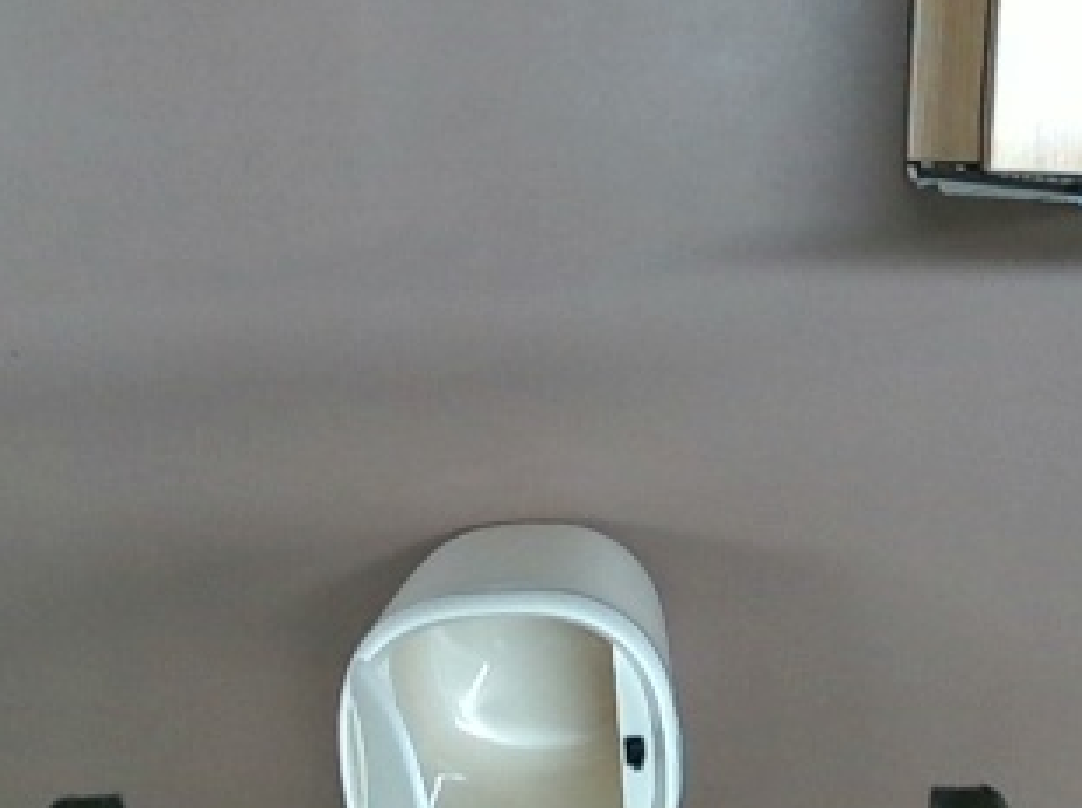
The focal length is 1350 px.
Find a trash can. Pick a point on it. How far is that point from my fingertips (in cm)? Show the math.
Where the fingertips would meet: pixel (543, 781), depth ≈ 15.5 cm
Trash can: pixel (509, 697), depth ≈ 65.7 cm
Forward = object depth - fingertip depth = 65.7 - 15.5 = 50.2 cm
Right of the fingertips ≈ -4.8 cm
Down from the fingertips ≈ 13.2 cm
Distance = sqrt(forward^2 + right^2 + down^2) = sqrt(50.2^2 + (-4.8)^2 + 13.2^2) = 52.1 cm
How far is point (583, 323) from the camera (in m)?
0.643
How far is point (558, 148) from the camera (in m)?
0.634
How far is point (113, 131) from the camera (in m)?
0.636
